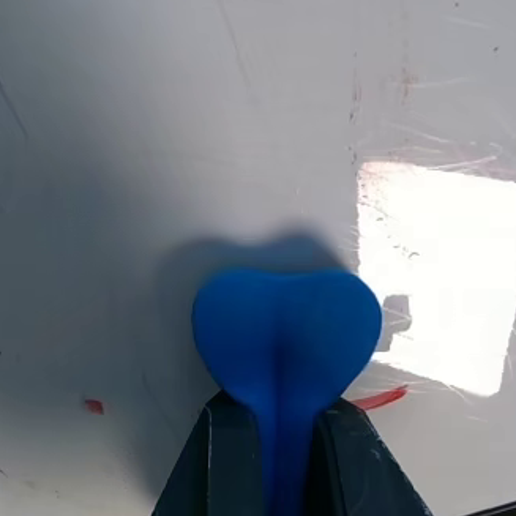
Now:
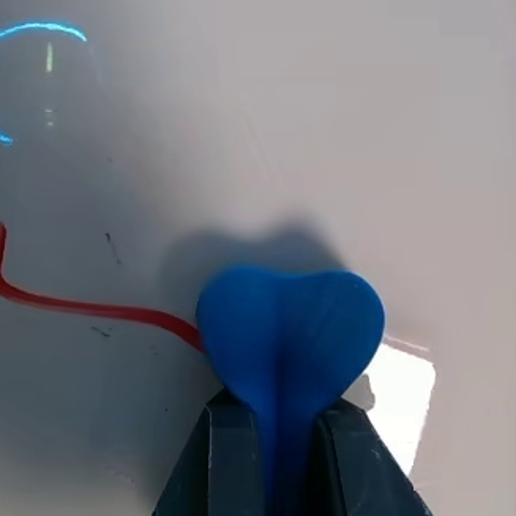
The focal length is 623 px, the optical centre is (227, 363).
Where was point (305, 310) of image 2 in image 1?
moved
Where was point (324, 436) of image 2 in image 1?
on the gripper
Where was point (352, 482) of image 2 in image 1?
on the gripper
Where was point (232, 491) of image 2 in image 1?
on the gripper
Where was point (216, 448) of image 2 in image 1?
on the gripper
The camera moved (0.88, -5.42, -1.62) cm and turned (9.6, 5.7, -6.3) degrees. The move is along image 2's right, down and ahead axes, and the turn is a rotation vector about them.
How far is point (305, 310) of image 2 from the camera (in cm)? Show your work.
Same point in image 1: it moved, so can't triangulate
Estimated depth ~ 11.3 cm
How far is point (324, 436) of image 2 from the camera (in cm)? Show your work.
Same point in image 1: it moves with the camera, so can't triangulate
Estimated depth ~ 10.5 cm
